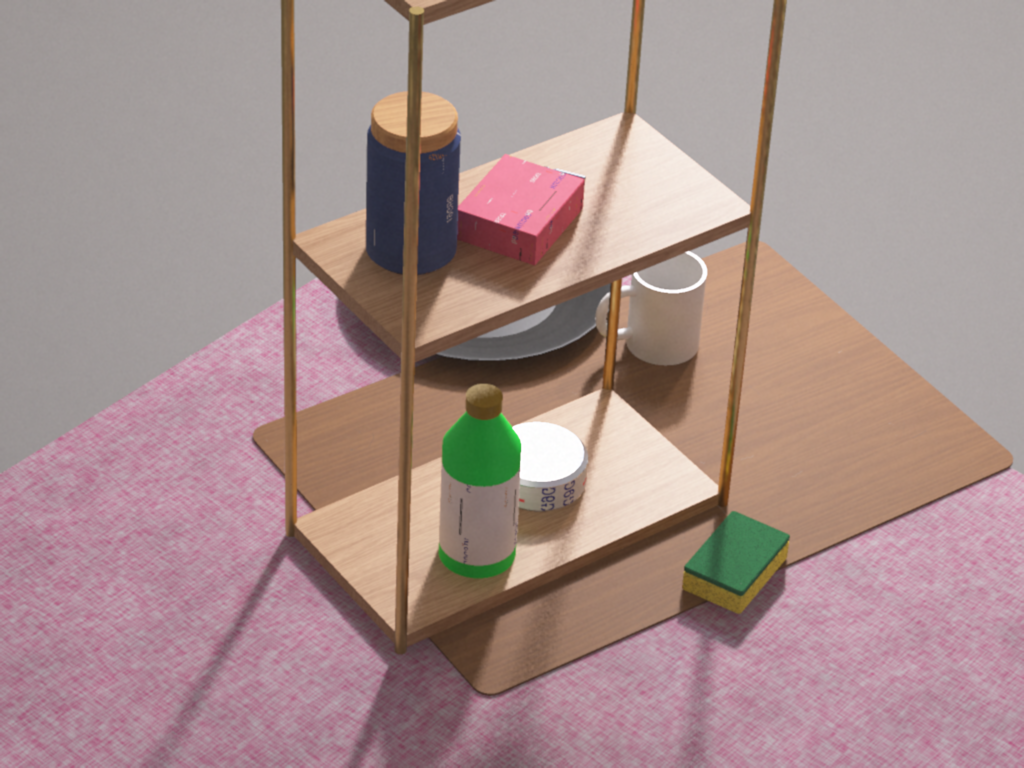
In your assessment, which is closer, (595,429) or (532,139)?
(595,429)

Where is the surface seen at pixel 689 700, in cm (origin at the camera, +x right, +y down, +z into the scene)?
(14.4, 25.7, 242.7)

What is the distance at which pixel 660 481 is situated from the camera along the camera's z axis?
8.558 ft

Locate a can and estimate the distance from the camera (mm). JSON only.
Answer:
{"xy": [550, 467], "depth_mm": 2563}

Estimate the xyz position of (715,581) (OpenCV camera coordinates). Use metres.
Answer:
(0.170, 0.165, 2.495)

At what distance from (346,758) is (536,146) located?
0.525 m

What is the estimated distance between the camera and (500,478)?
95.99 inches

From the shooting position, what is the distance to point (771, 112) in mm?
2345

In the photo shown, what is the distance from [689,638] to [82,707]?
50.1 centimetres

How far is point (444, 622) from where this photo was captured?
246.9 cm

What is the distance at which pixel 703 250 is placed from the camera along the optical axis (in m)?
3.985

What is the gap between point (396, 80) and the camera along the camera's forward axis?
426.7 cm

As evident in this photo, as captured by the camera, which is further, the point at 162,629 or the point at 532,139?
the point at 532,139

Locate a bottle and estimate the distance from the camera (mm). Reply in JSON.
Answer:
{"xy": [480, 488], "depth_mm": 2440}

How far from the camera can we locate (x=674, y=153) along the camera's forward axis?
2.468 metres

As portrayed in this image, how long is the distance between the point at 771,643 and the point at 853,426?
29.5 cm

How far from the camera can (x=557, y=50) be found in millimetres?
4345

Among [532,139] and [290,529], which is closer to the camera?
[290,529]

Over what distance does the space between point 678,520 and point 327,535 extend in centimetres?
30.4
